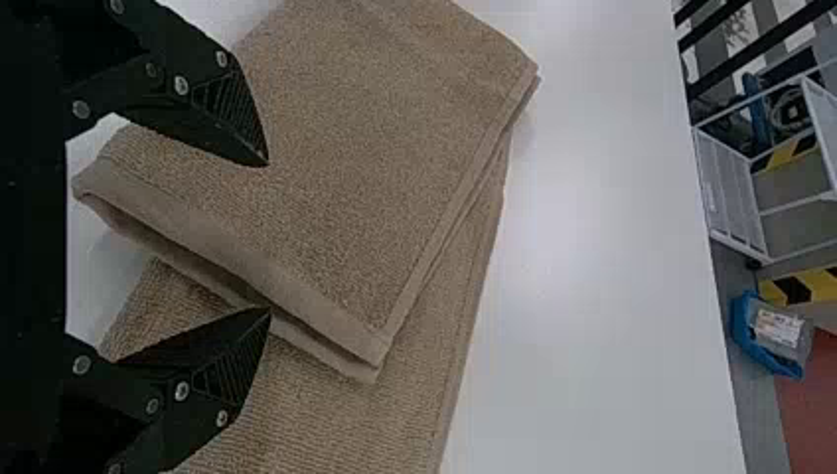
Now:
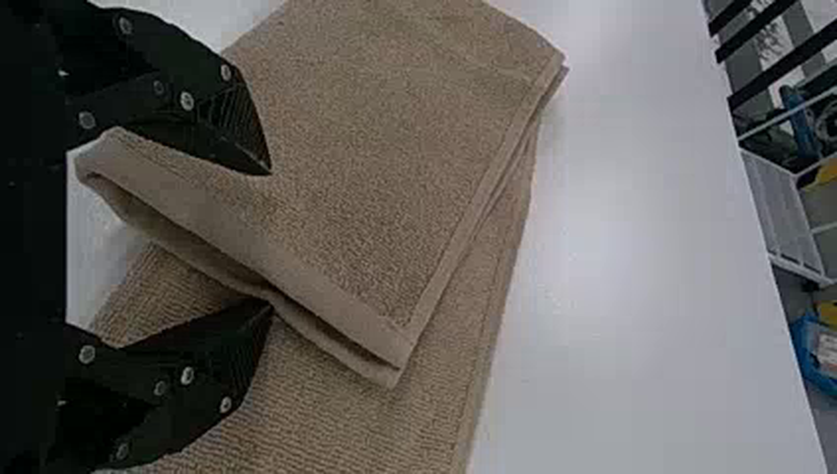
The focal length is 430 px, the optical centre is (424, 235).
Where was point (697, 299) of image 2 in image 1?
[648, 292]
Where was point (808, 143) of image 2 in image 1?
[763, 130]
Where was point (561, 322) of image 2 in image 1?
[528, 315]
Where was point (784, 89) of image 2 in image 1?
[746, 77]
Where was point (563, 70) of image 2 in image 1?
[536, 80]
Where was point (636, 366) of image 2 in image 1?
[591, 353]
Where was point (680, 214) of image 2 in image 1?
[638, 214]
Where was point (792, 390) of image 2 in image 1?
[720, 370]
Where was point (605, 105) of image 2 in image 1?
[576, 108]
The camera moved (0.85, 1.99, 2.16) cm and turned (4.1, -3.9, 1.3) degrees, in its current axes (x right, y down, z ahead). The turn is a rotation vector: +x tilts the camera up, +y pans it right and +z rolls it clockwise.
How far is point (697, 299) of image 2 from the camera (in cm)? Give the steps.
Match in image 1: (648, 292)
Lens distortion: small
Corrected for the turn = (648, 292) rotated by (-4.1, 3.9, -1.3) degrees = (691, 321)
Parallax in y = 321 − 299 = 22 px
Pixels from centre = 321 − 235 = 86 px
Depth = (focal length × move down − pixels from centre × move ahead) / parallax = (430 × 1.99 − 86 × 2.16) / 22 = (855.7 − 185.76) / 22 = 669.94 / 22 = 30.5 cm
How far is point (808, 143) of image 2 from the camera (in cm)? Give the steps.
Match in image 1: (763, 130)
Lens distortion: small
Corrected for the turn = (763, 130) rotated by (-4.1, 3.9, -1.3) degrees = (805, 149)
Parallax in y = 149 − 143 = 6 px, too small to triangulate
Depth by eye ≈ 196.7 cm
